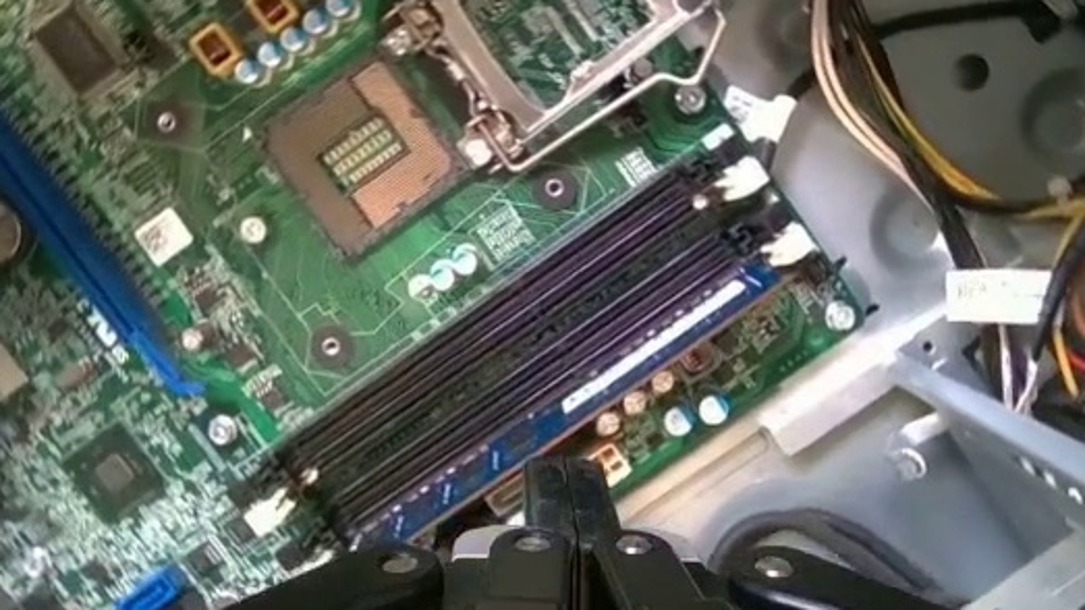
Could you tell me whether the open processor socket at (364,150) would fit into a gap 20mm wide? No
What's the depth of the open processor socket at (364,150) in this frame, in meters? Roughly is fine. 0.22m
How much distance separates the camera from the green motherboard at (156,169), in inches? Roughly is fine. 9in
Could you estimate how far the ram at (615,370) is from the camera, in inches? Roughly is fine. 8in
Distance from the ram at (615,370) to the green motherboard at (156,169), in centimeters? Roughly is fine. 13cm
